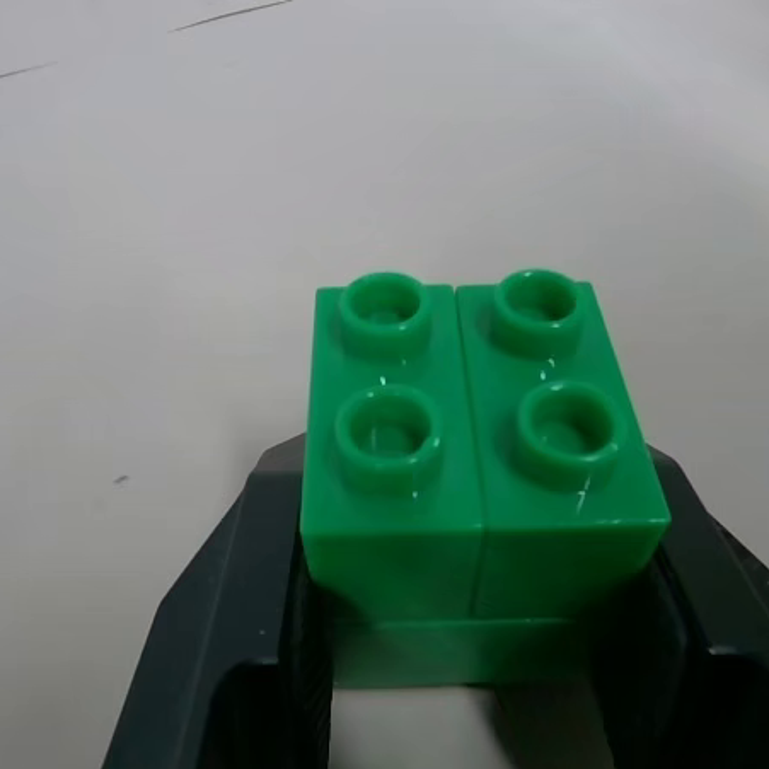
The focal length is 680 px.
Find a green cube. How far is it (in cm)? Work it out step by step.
Pixel: (466, 450)
Edge pixels: (303, 481), (657, 474)
Size in pixels = sqrt((657 - 303)^2 + (481 - 474)^2) = 354 px
Actual size ≈ 3.3 cm
Depth = focal length * actual size / size in pixels = 680 * 3.3 / 354 = 6.3 cm
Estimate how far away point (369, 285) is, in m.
0.074
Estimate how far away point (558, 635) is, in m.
0.075
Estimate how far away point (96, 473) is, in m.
0.111
